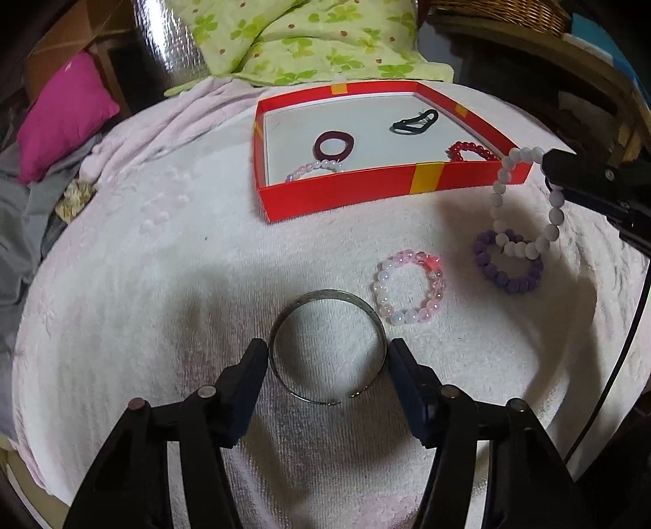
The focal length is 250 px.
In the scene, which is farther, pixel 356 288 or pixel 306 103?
pixel 306 103

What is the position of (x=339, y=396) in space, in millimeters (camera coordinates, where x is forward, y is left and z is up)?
(116, -7, -59)

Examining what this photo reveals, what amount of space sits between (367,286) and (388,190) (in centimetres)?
8.2

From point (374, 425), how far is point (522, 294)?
126 mm

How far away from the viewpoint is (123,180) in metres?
0.328

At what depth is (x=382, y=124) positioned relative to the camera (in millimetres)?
253

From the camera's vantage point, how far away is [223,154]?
269 mm

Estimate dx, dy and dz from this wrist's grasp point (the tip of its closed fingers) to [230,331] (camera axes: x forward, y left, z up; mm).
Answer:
(12, 57, 3)

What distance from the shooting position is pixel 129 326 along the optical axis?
5.86 inches

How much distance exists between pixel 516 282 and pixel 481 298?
32 millimetres

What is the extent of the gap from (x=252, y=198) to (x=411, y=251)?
0.478 ft

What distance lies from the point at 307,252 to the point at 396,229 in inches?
2.52

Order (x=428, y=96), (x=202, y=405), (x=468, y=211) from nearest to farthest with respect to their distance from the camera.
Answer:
(x=202, y=405) < (x=468, y=211) < (x=428, y=96)

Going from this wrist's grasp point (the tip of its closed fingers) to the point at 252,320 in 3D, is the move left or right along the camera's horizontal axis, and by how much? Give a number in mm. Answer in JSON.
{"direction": "left", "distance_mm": 44}

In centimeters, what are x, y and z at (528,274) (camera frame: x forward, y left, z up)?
(13.3, -14.3, 0.3)

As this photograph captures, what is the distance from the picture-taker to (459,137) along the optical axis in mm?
234

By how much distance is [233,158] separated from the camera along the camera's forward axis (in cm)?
25.8

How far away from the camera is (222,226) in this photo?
0.643 feet

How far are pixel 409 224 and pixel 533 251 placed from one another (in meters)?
0.095

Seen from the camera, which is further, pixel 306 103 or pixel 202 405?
pixel 306 103

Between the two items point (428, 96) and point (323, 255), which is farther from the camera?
point (428, 96)

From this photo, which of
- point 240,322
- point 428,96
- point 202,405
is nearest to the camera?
point 202,405

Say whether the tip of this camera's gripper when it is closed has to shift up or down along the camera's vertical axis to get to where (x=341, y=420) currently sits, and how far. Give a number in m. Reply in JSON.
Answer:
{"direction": "down", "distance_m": 0.035}

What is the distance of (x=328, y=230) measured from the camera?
0.175m

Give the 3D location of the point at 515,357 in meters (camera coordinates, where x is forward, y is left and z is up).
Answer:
(0.109, -0.111, -0.046)

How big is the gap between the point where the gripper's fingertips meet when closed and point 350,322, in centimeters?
1.9

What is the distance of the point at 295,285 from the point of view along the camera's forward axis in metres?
0.154
